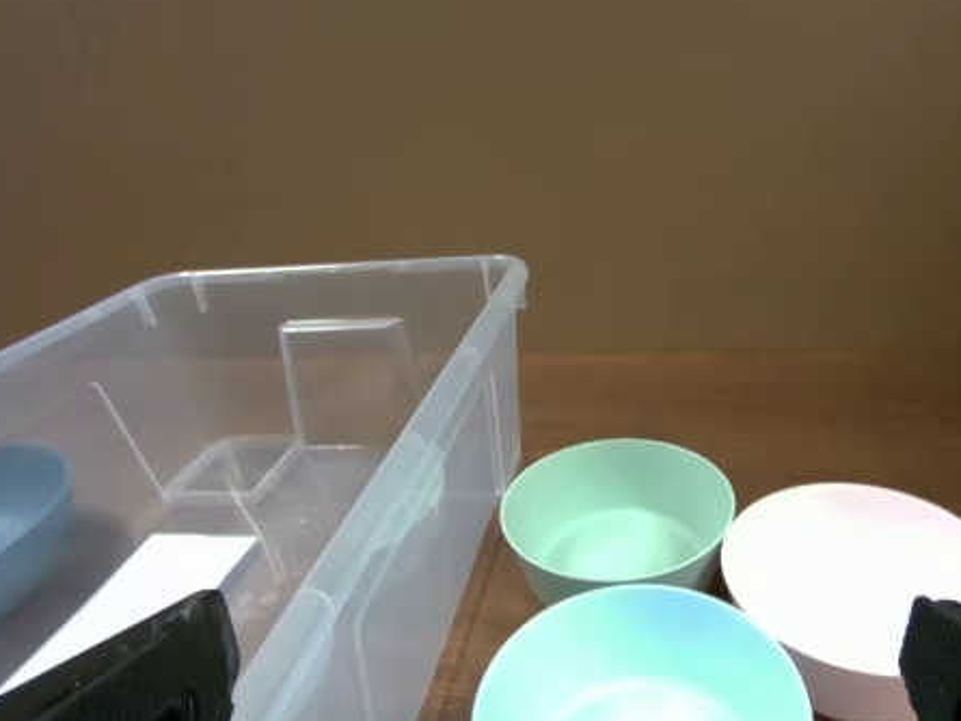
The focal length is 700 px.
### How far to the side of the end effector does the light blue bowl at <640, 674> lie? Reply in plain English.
Centering the tool tip on the light blue bowl at <640, 674> calls for a sideways translation of 0.022 m right.

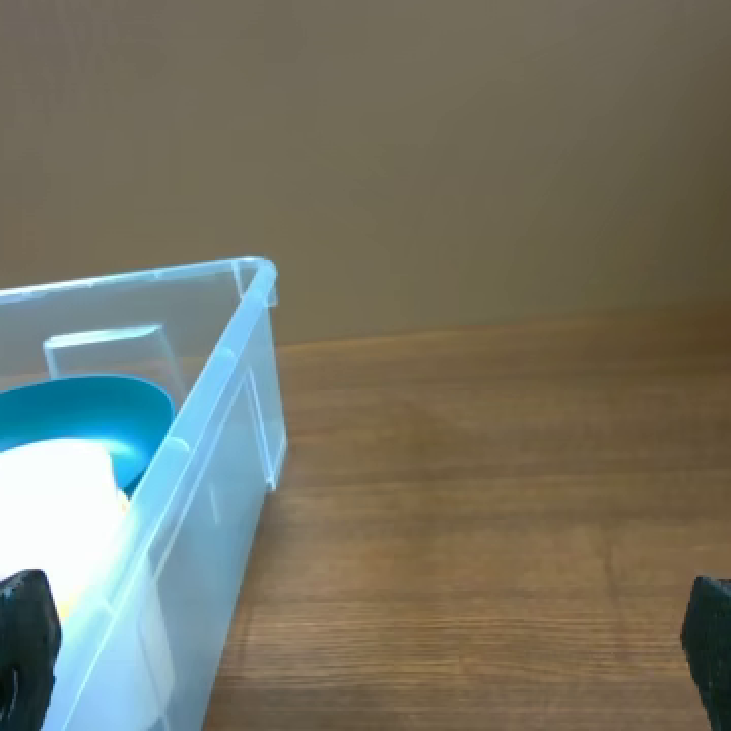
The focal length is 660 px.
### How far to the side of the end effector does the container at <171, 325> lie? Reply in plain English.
Centering the tool tip on the container at <171, 325> calls for a sideways translation of 0.158 m left.

